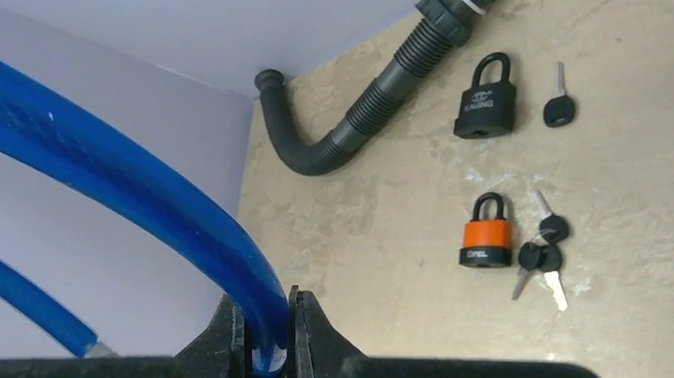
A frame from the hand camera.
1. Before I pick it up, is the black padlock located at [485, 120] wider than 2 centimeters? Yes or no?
Yes
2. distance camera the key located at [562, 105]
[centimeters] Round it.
41
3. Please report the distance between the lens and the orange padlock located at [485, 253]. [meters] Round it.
0.43
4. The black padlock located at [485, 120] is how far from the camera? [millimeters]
453
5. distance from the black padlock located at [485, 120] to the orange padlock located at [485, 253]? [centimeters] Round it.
13
